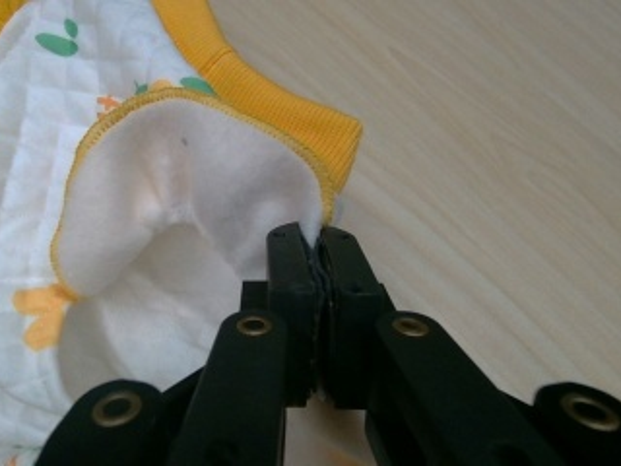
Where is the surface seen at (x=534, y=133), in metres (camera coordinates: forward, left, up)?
(0.234, -0.118, 0.053)

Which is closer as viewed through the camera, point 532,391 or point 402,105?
point 532,391

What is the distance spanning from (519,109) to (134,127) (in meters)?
0.216

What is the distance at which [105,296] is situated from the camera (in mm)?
151

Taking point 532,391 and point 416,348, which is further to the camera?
point 532,391

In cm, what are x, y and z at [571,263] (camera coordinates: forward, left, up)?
(20.8, -12.1, -1.4)

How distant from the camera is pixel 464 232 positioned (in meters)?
0.203

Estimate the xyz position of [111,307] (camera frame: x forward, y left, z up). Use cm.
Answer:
(15.2, 7.5, -2.8)

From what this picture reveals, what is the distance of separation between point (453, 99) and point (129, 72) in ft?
0.571

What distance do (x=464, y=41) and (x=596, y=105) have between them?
0.081 meters

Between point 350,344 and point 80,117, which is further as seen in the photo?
point 80,117

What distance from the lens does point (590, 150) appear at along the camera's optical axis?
23.8 cm

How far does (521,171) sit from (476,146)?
0.025 meters

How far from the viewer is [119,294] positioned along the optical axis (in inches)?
6.08

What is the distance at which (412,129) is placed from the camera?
0.722 feet

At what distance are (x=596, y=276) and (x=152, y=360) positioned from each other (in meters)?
0.200

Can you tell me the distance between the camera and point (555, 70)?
256 mm

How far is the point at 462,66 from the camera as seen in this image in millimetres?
243

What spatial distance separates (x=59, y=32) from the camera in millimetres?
124

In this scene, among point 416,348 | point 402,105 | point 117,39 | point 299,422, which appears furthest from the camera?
point 402,105

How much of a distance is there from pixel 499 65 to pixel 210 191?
0.706ft

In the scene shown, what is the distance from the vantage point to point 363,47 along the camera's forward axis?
9.25 inches

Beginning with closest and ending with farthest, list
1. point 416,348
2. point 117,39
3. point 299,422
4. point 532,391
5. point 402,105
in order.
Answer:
1. point 416,348
2. point 117,39
3. point 299,422
4. point 532,391
5. point 402,105
